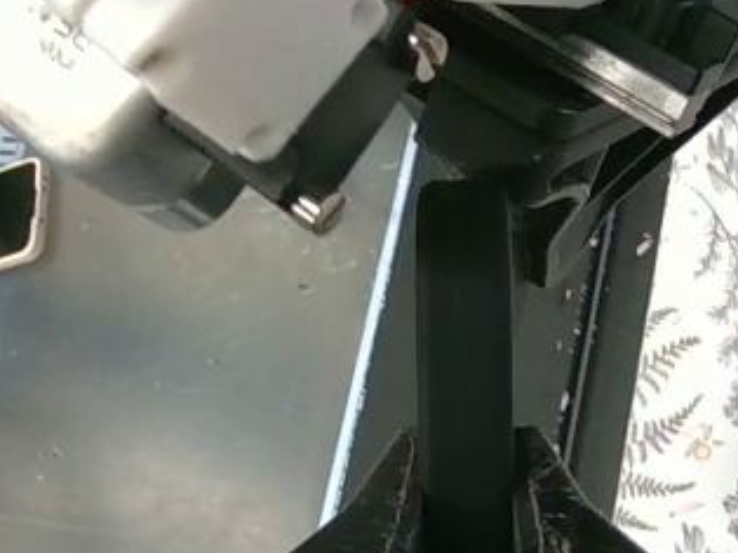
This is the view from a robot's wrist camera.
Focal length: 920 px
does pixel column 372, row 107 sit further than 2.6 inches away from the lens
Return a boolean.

True

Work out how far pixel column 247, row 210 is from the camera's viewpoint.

24.0 inches.

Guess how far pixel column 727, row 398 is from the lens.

16.8 inches.

